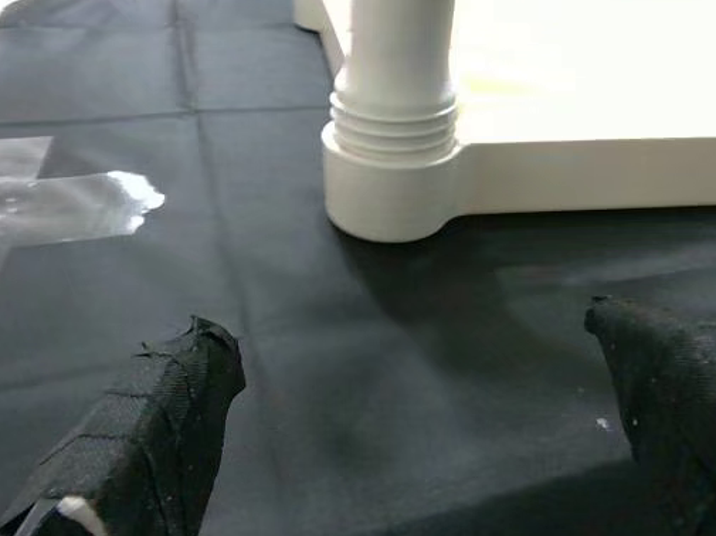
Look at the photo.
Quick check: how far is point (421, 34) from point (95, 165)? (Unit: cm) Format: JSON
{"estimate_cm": 17.5}

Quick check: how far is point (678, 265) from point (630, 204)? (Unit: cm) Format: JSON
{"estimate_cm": 3.5}

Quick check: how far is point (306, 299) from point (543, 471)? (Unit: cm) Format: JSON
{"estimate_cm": 9.7}

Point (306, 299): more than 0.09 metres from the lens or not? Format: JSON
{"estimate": true}

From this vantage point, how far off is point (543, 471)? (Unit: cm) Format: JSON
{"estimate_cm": 15.3}

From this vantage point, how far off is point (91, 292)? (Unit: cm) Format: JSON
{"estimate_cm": 20.6}

